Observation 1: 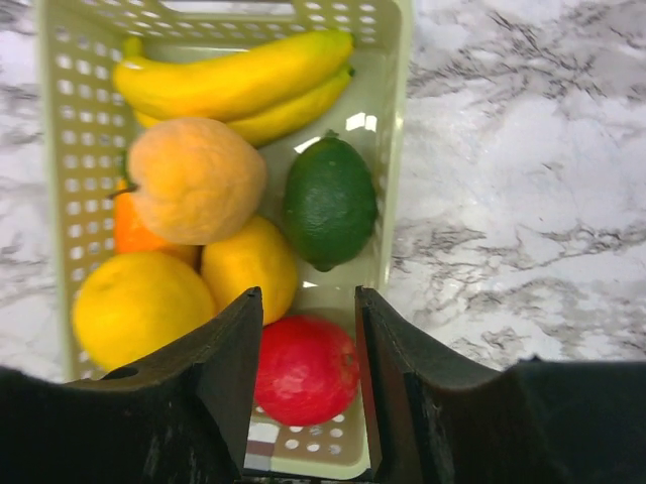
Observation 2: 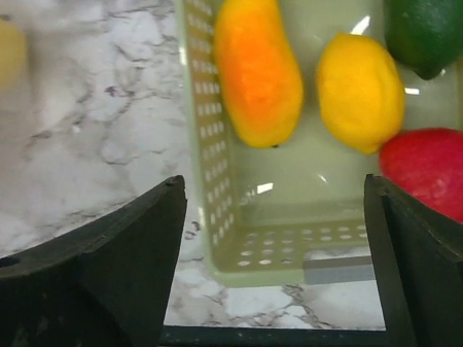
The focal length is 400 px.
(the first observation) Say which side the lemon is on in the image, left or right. left
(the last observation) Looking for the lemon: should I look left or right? right
